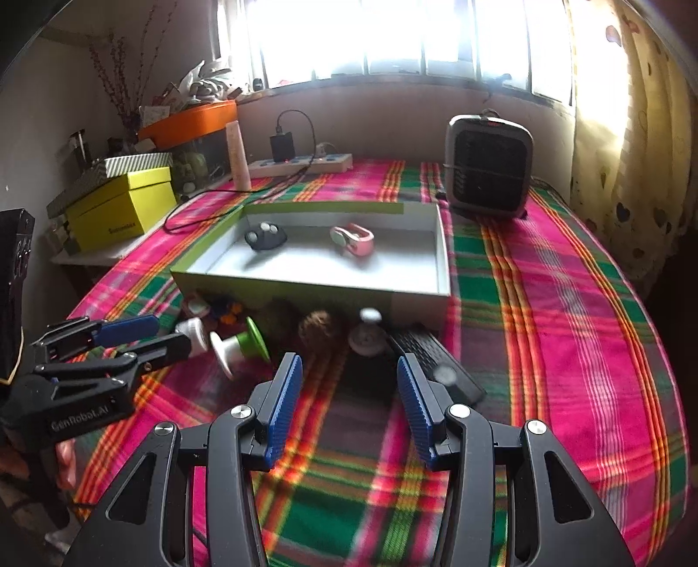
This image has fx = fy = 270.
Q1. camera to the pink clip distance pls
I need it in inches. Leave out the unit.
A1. 10.1

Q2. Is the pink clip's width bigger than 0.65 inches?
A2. Yes

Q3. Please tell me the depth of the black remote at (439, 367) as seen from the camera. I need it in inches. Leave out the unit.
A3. 5.5

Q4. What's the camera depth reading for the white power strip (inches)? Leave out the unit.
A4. 19.3

